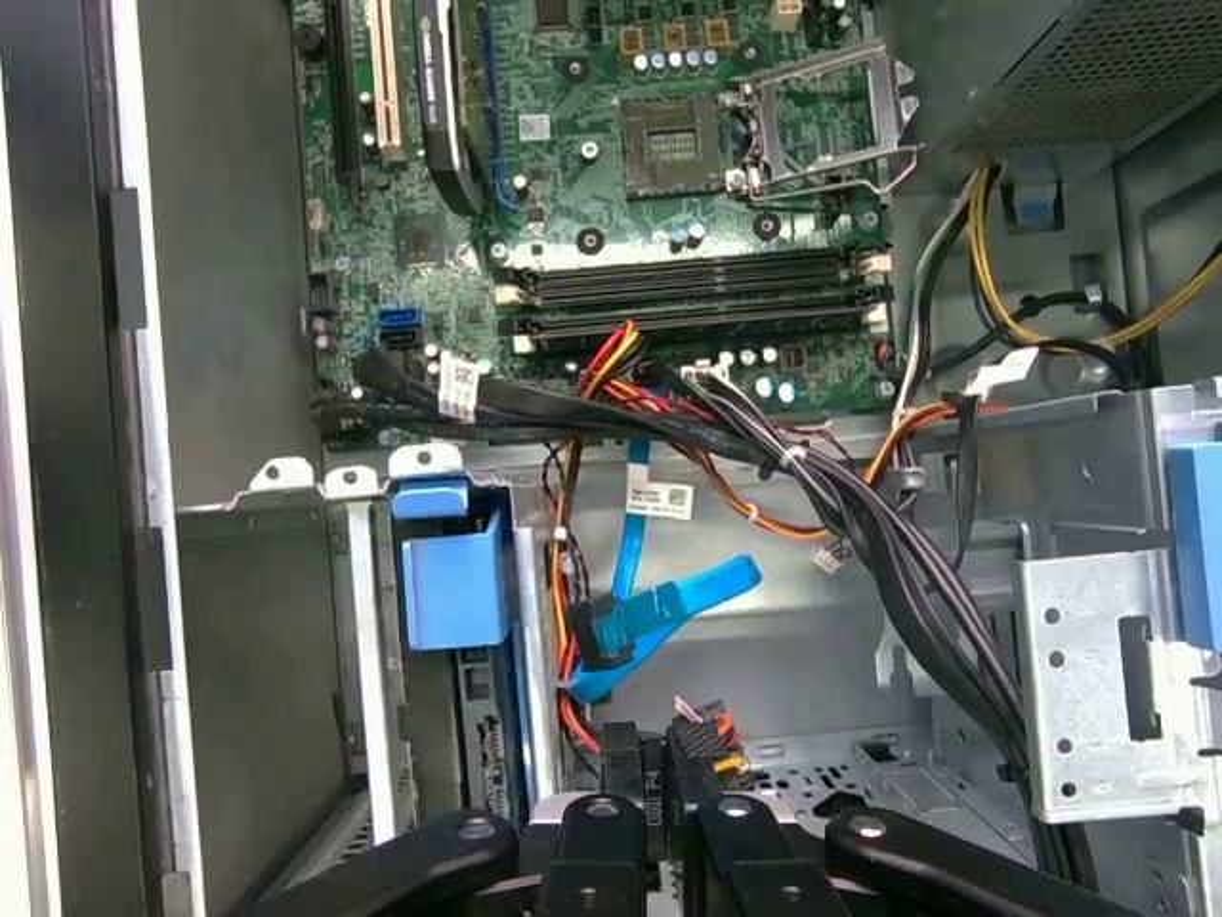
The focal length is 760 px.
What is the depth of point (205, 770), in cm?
20.5
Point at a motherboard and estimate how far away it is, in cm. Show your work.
Position in the image: (537, 172)
Opposite edges: (306, 208), (884, 208)
Size in the image = 884 - 306 = 578 px
Real size ≈ 24.4 cm
Distance from the camera = focal length × real size / size in the image = 760 × 24.4 / 578 = 32.1 cm
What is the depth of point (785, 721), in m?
0.332
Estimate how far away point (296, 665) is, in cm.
28.0
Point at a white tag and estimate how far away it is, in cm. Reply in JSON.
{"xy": [461, 377], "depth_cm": 24.2}
